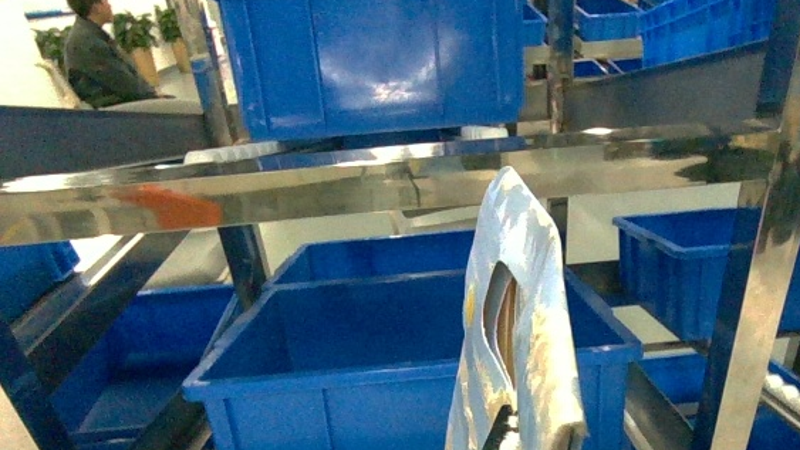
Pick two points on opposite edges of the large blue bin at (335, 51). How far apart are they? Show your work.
Real size ≈ 31.6 cm
Edges: (232, 60), (524, 37)
Size in the image = sqrt((524 - 232)^2 + (60 - 37)^2) = 293 px
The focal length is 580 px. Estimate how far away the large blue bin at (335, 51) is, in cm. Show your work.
Distance = focal length * real size / size in the image = 580 * 31.6 / 293 = 62.6 cm
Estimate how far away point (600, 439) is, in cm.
62.2
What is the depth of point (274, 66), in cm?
62.0
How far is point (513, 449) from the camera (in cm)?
8.1
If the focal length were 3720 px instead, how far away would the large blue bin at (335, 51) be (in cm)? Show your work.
Distance = focal length * real size / size in the image = 3720 * 31.6 / 293 = 401.2 cm
